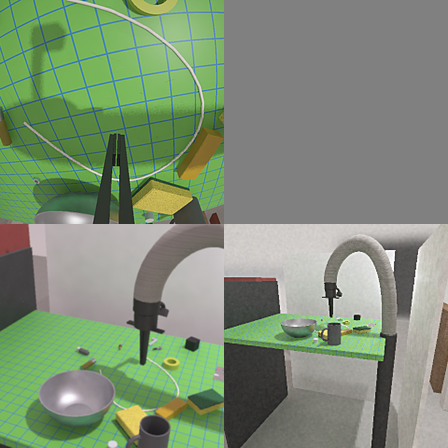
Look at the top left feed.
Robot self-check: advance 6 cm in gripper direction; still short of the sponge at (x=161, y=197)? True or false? False.
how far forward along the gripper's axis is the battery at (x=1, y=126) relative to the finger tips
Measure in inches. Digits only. 1.9
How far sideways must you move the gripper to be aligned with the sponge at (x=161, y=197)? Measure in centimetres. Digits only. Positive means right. 7.8
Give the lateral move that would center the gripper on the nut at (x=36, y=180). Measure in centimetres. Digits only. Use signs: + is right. -15.9
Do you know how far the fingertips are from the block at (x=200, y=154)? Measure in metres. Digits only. 0.149
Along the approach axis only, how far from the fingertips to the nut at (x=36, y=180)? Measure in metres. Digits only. 0.054
